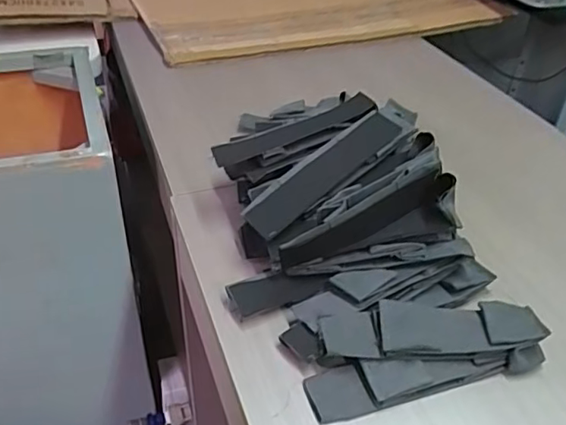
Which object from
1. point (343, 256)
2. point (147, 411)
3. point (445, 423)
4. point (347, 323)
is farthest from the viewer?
point (147, 411)

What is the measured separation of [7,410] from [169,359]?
321 mm

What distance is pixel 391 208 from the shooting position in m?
0.56

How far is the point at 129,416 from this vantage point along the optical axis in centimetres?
104.3

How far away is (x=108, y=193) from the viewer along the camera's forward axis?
2.639 ft

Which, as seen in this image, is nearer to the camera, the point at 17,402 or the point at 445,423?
the point at 445,423

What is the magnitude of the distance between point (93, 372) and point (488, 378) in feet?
2.28

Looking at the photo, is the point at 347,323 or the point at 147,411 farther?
the point at 147,411

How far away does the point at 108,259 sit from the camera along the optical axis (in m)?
0.86

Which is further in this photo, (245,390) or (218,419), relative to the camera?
(218,419)

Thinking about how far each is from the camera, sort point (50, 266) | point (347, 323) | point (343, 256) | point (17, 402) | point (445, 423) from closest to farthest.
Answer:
point (445, 423)
point (347, 323)
point (343, 256)
point (50, 266)
point (17, 402)

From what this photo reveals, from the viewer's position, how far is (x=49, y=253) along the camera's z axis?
833mm

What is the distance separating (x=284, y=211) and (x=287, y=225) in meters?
0.01

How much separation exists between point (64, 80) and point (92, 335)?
485 millimetres

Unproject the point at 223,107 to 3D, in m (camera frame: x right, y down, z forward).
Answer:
(-0.110, -0.194, 1.035)

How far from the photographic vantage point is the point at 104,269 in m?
0.87

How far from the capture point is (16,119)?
1117mm

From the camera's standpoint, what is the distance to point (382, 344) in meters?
0.48

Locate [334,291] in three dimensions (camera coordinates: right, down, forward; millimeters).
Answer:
(50, 76, 540)

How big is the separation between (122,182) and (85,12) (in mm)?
692

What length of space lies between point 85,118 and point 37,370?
490 millimetres

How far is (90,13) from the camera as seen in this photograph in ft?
3.85

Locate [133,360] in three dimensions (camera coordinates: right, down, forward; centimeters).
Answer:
(-26.1, 25.7, 97.9)
